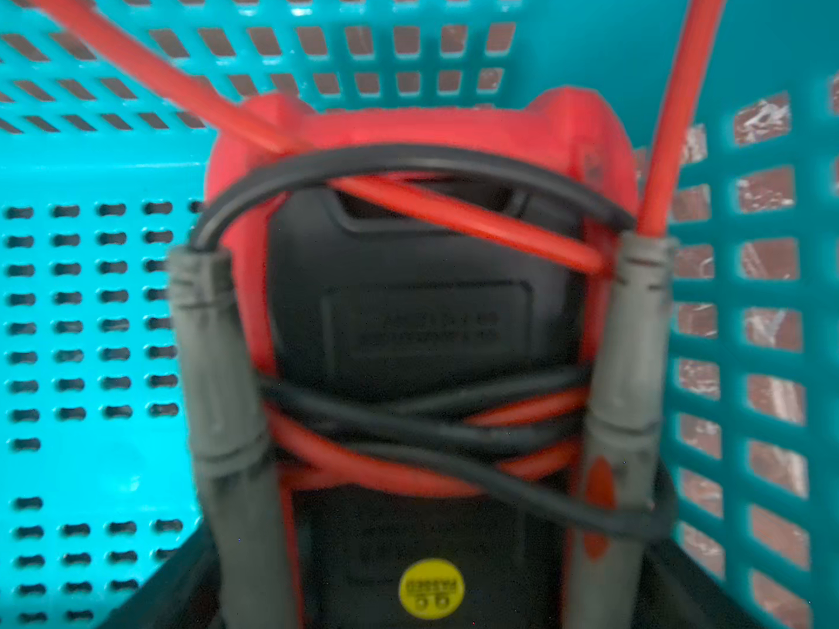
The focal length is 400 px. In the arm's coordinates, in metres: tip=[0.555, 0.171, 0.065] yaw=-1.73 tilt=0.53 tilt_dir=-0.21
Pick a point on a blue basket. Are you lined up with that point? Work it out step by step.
Blue basket: at (38, 169)
Where the gripper would land: (427, 500)
Error right in the image ≈ -0.127 m
Error up in the image ≈ 0.085 m
Image right, in the arm's axes = (cos(yaw), sin(yaw)) = (cos(-1.73), sin(-1.73)) = (-0.159, -0.987)
Image up, in the arm's axes = (-sin(yaw), cos(yaw)) = (0.987, -0.159)
Move = error right × image right + error up × image up = -0.127 × (-0.159, -0.987) + 0.085 × (0.987, -0.159) = (0.104, 0.112) m
New position = tip + move = (0.555, 0.171) + (0.104, 0.112) = (0.659, 0.283) m
Distance to move = √(0.104² + 0.112²) = 0.153 m
Lined up (within 0.02 m)? 0.153 ≥ 0.02, so no
